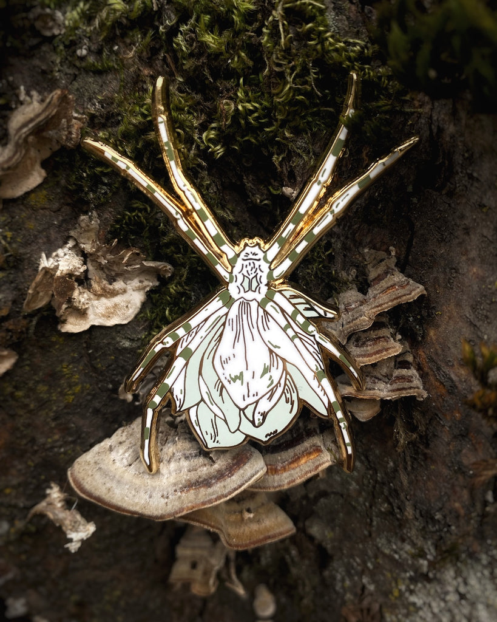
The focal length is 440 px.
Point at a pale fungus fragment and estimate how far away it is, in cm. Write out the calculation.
Location: (172, 478)
Edge pixels: (70, 475), (265, 469)
Size in pixels = √((265 - 70)² + (475 - 469)²) = 195 px
Real size ≈ 2.9 cm
Depth = focal length · real size / size in pixels = 440 · 2.9 / 195 = 6.5 cm
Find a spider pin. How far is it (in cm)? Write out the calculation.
Location: (247, 313)
Edge pixels: (166, 83), (244, 441)
Size in pixels = √((244 - 166)² + (441 - 83)²) = 366 px
Real size ≈ 5.4 cm
Depth = focal length · real size / size in pixels = 440 · 5.4 / 366 = 6.5 cm
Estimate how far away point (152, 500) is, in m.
0.064
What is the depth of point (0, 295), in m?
0.067
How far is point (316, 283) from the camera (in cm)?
7.6
